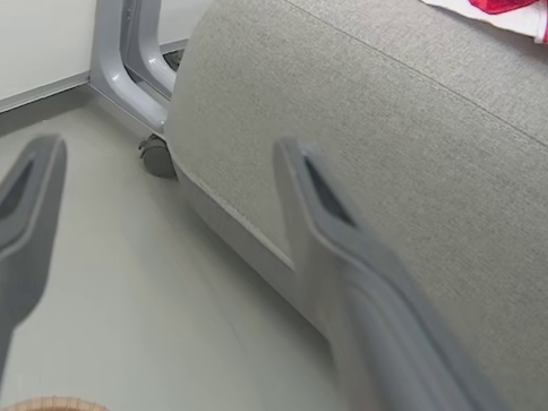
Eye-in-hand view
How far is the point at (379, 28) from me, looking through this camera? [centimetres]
It's 44.3 centimetres away.
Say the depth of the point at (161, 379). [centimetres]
It's about 55.8 centimetres away.
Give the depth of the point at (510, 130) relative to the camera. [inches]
Looks like 15.5 inches.
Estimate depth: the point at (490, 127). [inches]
About 15.6 inches.
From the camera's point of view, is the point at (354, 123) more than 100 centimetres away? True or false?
false
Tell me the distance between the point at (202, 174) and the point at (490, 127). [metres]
Around 0.288 metres.
